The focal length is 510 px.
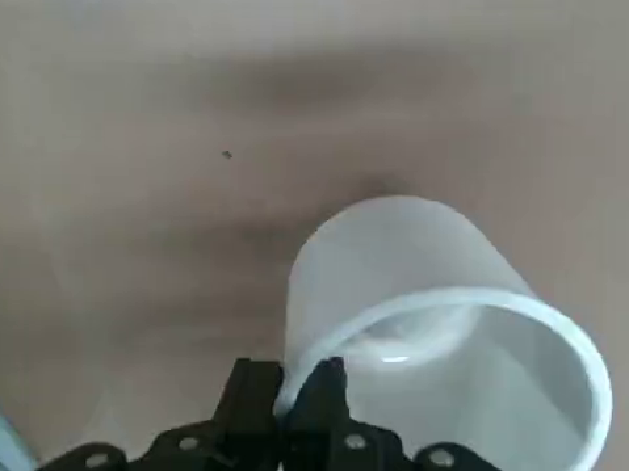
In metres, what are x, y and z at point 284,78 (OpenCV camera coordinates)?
(-0.016, -0.084, 0.268)

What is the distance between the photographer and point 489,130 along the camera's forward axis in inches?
11.22

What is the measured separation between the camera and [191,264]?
1.026 ft

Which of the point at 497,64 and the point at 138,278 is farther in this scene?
the point at 138,278

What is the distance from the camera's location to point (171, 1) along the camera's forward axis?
9.85 inches

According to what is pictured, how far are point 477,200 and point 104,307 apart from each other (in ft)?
0.790

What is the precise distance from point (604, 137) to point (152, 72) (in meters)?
0.256

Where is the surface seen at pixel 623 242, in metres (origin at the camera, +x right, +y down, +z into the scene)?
(0.197, 0.004, 0.319)

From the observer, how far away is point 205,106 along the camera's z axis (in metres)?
0.273

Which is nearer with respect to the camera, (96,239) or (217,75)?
(217,75)

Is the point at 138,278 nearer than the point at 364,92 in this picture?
No

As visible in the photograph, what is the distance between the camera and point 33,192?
289 millimetres

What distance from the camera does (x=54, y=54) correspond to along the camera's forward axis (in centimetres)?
25.8

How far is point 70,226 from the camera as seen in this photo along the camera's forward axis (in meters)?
0.299

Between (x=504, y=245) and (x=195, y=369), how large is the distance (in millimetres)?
220

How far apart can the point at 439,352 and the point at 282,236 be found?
0.130 meters

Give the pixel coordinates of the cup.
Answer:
[448,326]

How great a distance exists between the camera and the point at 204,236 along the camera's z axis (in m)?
0.305
